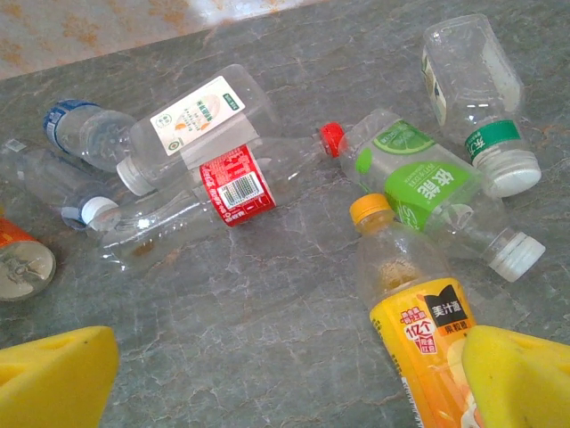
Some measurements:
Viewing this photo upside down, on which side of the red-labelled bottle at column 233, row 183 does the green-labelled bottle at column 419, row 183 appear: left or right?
left
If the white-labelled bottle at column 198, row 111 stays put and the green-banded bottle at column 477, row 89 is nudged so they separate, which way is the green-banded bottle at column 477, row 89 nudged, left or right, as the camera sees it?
right
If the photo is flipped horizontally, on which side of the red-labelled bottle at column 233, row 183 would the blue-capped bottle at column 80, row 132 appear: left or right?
right
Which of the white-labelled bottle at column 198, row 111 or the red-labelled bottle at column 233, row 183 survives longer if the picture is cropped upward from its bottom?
the white-labelled bottle
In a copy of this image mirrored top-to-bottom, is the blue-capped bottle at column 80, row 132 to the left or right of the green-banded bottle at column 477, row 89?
left
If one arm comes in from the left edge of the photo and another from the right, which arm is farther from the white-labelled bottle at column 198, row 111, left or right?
right
